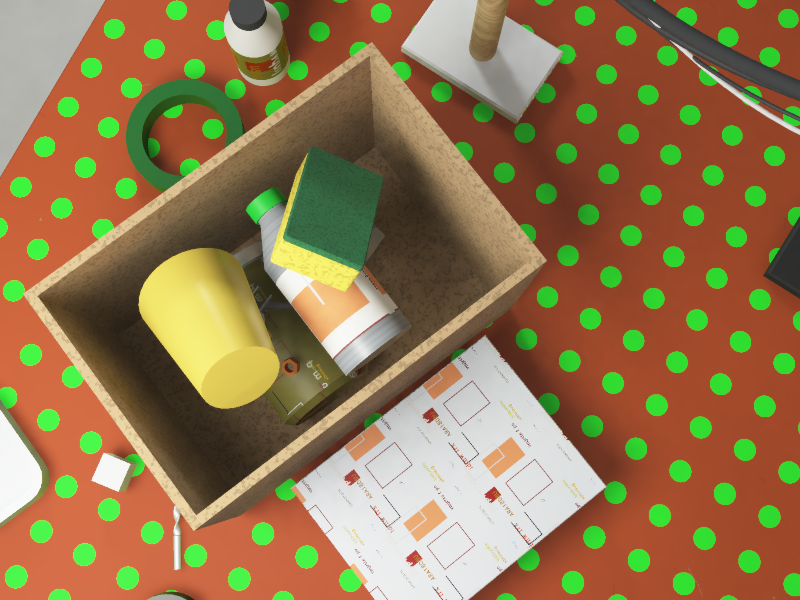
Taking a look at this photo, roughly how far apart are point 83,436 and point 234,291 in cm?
27.0

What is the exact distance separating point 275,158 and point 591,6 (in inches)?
14.64

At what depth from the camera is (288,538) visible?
35.74 inches

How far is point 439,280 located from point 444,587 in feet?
0.878

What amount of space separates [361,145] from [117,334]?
0.273 m

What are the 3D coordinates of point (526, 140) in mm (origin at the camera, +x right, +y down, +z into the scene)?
(117, -147, 966)

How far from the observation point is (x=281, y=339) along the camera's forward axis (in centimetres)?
84.4

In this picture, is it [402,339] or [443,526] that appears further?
[402,339]

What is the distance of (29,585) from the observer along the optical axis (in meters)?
0.900

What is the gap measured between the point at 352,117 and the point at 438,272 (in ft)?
0.571

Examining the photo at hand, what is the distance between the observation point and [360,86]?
0.790 metres

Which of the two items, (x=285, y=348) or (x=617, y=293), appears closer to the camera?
(x=285, y=348)

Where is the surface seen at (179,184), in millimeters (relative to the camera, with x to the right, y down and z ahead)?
(-154, -80, 730)

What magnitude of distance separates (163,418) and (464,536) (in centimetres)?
26.1

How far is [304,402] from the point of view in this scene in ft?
2.758

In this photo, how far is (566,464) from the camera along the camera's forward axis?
0.859 meters

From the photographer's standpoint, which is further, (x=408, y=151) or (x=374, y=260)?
(x=374, y=260)

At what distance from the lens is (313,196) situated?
740 millimetres

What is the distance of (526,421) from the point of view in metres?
0.864

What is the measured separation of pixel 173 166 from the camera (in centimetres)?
95.9

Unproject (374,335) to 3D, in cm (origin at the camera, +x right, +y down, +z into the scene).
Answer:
(-1.8, 2.6, 75.7)
